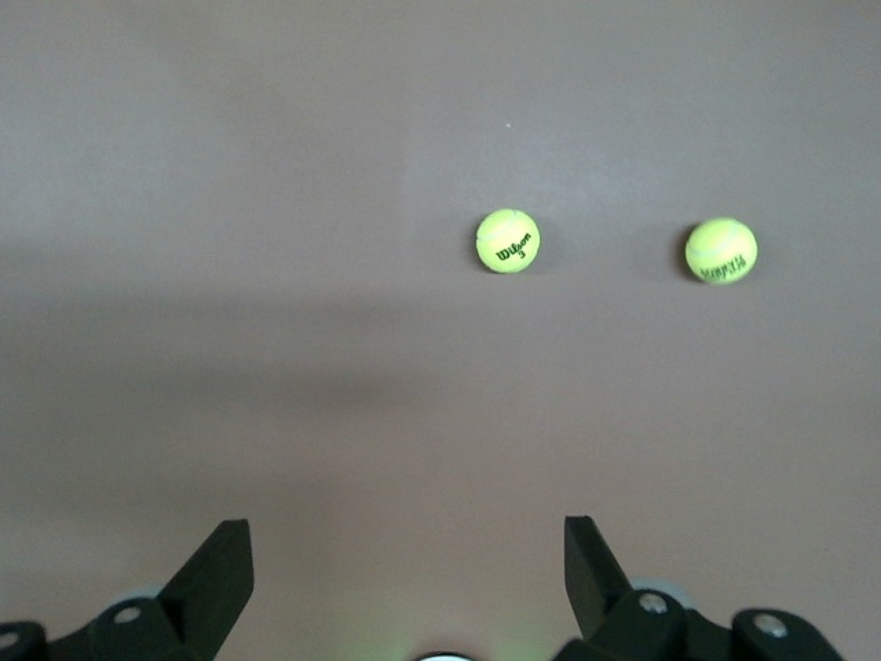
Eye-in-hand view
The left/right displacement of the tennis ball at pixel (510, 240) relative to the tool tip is eight centimetres right.
